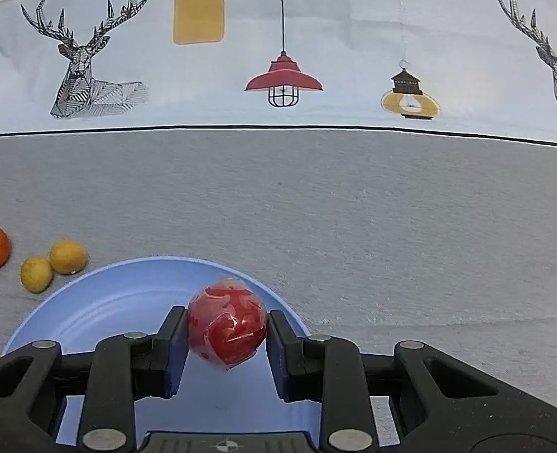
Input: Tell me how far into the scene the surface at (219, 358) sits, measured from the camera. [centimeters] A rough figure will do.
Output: 13 cm.
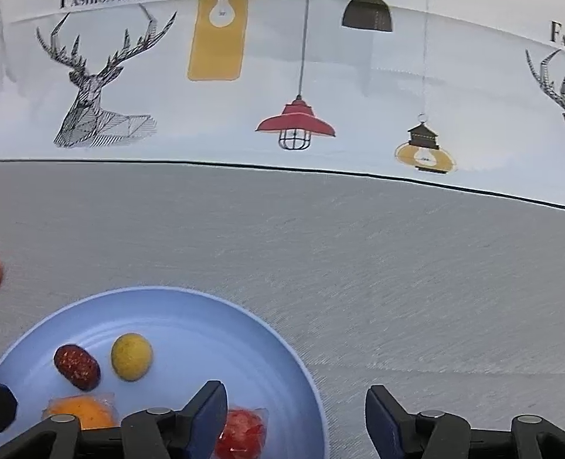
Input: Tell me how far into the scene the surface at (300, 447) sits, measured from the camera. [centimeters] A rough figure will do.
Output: 21 cm.
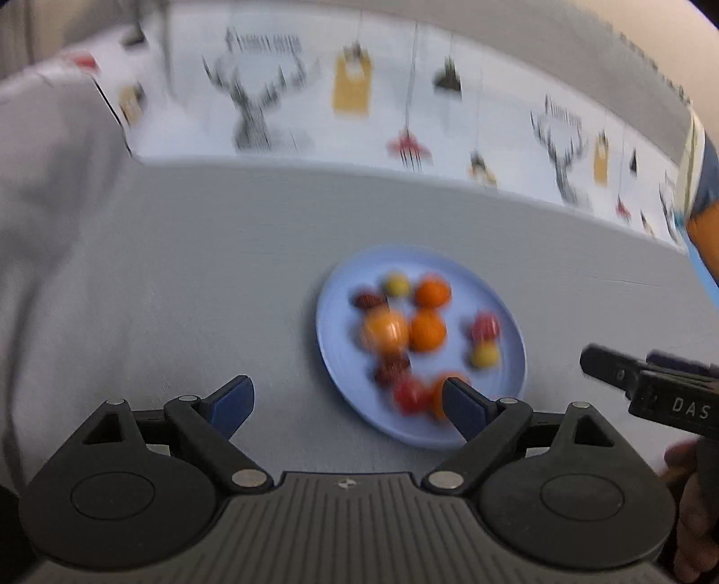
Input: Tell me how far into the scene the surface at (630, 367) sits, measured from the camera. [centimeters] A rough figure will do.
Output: 13 cm.
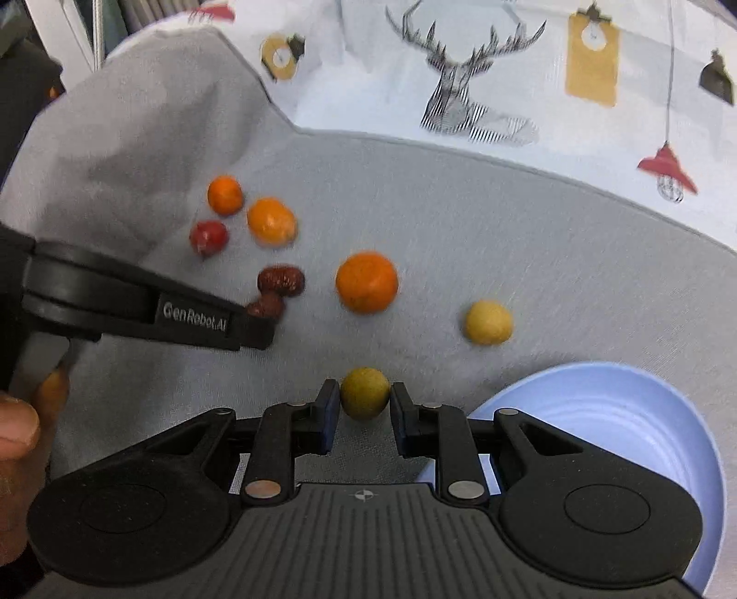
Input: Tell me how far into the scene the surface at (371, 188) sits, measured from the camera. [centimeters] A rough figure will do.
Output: 28 cm.
